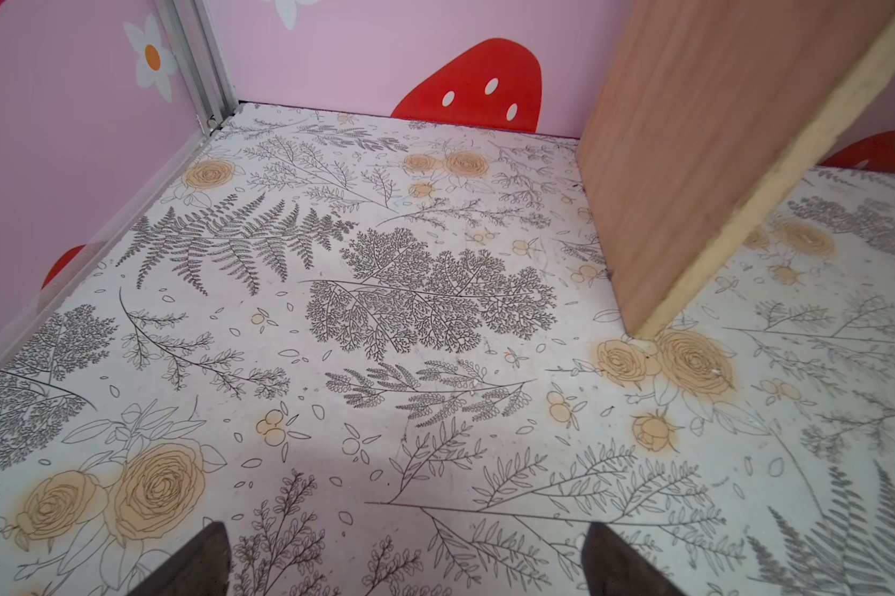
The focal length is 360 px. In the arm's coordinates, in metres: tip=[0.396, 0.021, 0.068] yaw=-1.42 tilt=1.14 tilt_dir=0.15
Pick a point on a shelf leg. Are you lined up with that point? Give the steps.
Shelf leg: at (689, 166)
Where the gripper would land, going straight down: (410, 570)
Gap right in the image ≈ 0.138 m
Gap up in the image ≈ 0.152 m
Image right, in the arm's axes = (cos(yaw), sin(yaw)) = (cos(-1.42), sin(-1.42)) = (0.150, -0.989)
Image up, in the arm's axes = (-sin(yaw), cos(yaw)) = (0.989, 0.150)
Move = gap right * image right + gap up * image up = 0.138 * (0.150, -0.989) + 0.152 * (0.989, 0.150) = (0.171, -0.114) m
Target = tip + move = (0.396, 0.021) + (0.171, -0.114) = (0.567, -0.093) m
Distance to move = sqrt(0.171^2 + (-0.114)^2) = 0.206 m
Lined up (within 0.02 m)? 0.206 >= 0.02, so no
